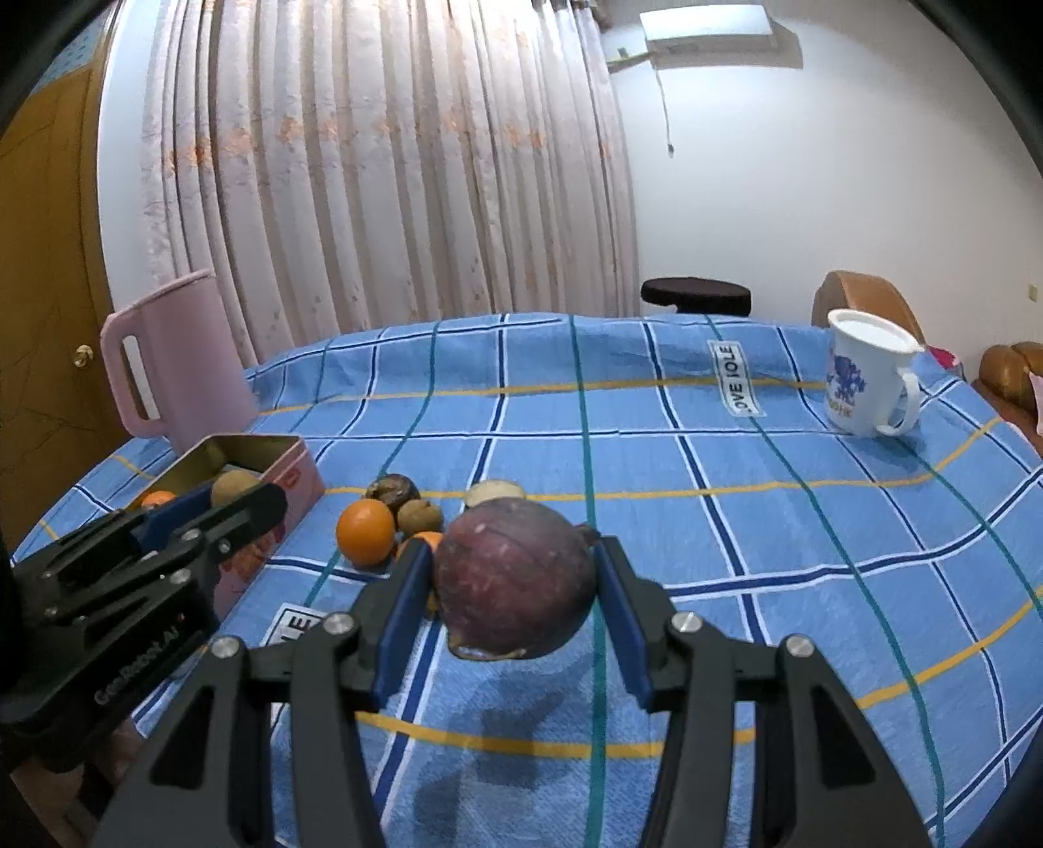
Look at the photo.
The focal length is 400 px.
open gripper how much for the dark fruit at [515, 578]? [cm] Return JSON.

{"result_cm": 4.3}

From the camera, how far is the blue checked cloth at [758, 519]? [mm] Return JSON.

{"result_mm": 201}

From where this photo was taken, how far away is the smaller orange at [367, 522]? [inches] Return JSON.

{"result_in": 8.2}

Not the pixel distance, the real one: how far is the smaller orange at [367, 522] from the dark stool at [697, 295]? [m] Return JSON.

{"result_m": 1.984}

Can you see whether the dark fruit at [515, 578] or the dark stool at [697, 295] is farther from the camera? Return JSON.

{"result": "dark stool"}

